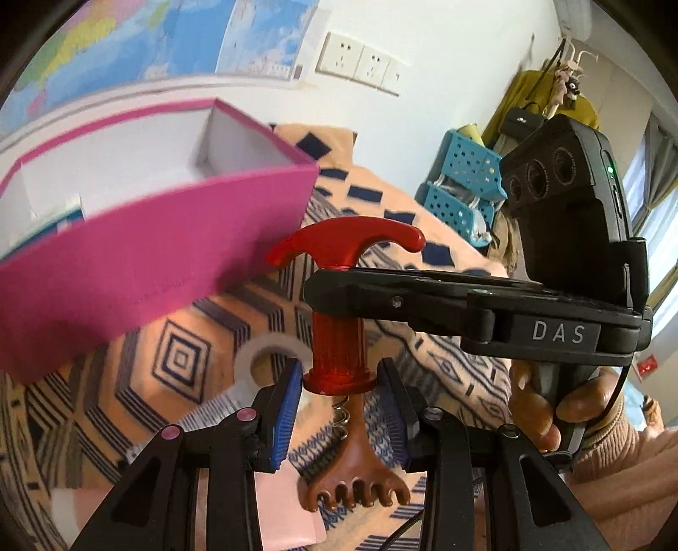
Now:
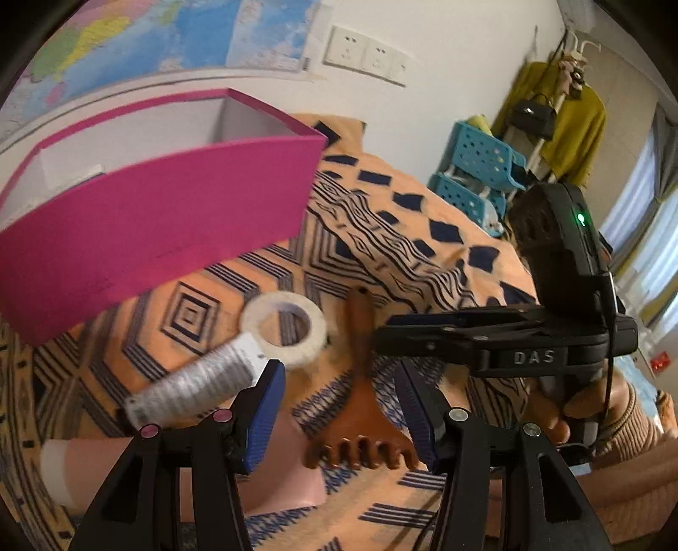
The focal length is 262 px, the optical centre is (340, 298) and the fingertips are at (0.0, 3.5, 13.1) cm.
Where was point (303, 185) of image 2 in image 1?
[294, 215]
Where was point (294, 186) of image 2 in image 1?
[287, 218]
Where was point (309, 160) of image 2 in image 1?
[304, 193]
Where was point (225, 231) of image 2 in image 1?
[213, 267]
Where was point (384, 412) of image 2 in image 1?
[377, 453]
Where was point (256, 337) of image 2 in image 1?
[249, 384]
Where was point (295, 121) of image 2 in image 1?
[288, 147]
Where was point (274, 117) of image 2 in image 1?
[265, 137]
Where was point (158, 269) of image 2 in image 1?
[145, 307]
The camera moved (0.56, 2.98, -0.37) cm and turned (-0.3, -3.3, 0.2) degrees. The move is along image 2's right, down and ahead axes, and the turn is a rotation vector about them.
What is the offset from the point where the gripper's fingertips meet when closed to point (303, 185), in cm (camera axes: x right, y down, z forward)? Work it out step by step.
In image 1: (294, 215)
Lens distortion: too large to triangulate
Depth by eye ≈ 20.3 cm
Right of the camera ≈ -3.1 cm
Down from the camera ≈ -9.5 cm
From the fingertips = (right, down, depth) − fingertips = (-3.1, -9.5, 20.3) − (0.0, 3.5, 13.1) = (-3.1, -13.0, 7.2) cm
If I closed now, would that point be between the fingertips? no
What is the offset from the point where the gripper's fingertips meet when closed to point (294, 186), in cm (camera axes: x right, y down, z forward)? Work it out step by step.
In image 1: (287, 218)
Lens distortion: too large to triangulate
Depth by eye ≈ 19.7 cm
Right of the camera ≈ -3.8 cm
Down from the camera ≈ -9.2 cm
From the fingertips = (right, down, depth) − fingertips = (-3.8, -9.2, 19.7) − (0.0, 3.5, 13.1) = (-3.8, -12.7, 6.6) cm
If I closed now, would that point be between the fingertips? no
